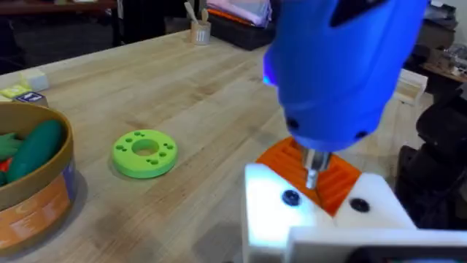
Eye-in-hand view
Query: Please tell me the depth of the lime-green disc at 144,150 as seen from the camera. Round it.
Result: I'd say 40 cm.
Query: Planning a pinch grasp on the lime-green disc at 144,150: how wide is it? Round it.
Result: Close to 9 cm.
